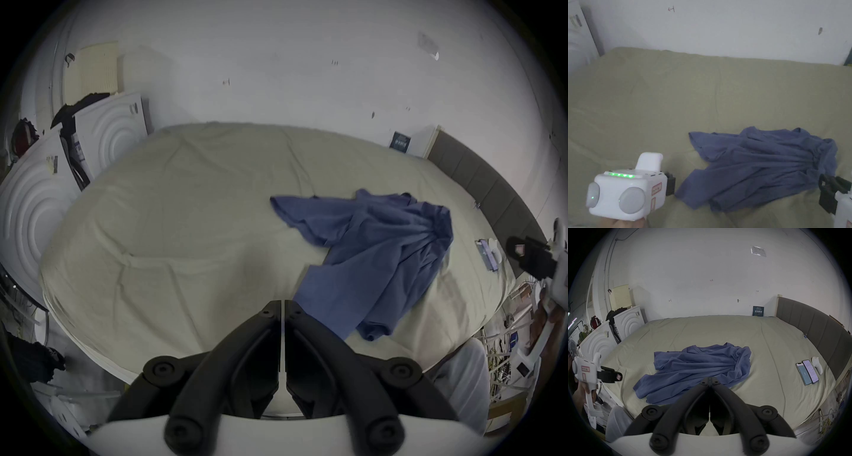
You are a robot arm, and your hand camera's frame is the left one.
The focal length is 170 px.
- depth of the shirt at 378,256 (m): 0.255
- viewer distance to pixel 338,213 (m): 0.322
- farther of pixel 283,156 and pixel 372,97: pixel 372,97
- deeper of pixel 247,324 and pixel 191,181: pixel 191,181
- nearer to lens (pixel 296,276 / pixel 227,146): pixel 296,276
